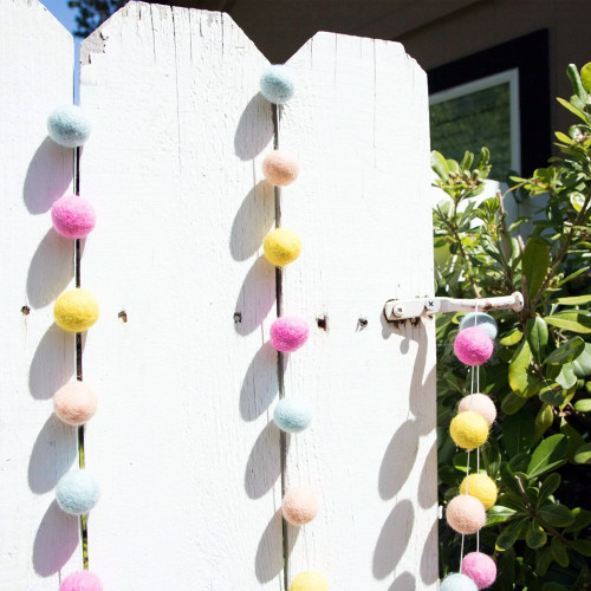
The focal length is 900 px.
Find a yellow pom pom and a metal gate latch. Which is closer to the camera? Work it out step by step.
Yellow pom pom: pixel (76, 310), depth ≈ 50.5 cm
Metal gate latch: pixel (448, 305), depth ≈ 59.4 cm
Depths: 50.5 < 59.4
Closer: yellow pom pom
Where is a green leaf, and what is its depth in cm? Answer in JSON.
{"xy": [534, 265], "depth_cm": 63.3}
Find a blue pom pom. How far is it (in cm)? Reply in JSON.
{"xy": [77, 492], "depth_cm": 50.5}
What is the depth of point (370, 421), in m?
0.588
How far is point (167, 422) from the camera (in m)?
0.541
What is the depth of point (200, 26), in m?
0.550
